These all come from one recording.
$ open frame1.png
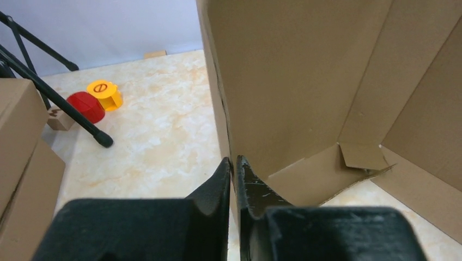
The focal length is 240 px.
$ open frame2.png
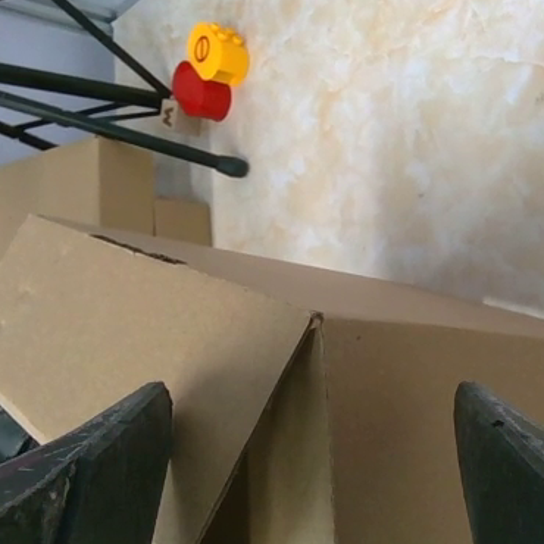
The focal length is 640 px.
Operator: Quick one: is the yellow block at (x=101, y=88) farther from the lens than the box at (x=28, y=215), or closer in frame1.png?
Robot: farther
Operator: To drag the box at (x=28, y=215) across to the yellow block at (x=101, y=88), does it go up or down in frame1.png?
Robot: up
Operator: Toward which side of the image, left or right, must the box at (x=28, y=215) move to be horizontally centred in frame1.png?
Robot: right
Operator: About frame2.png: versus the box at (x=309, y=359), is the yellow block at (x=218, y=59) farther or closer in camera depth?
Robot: farther
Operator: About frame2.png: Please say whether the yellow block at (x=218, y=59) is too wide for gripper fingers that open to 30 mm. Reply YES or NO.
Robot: YES.
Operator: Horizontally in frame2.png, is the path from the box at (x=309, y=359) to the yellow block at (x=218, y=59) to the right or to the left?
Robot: left
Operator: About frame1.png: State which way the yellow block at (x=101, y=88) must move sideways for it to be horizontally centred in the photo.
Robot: right
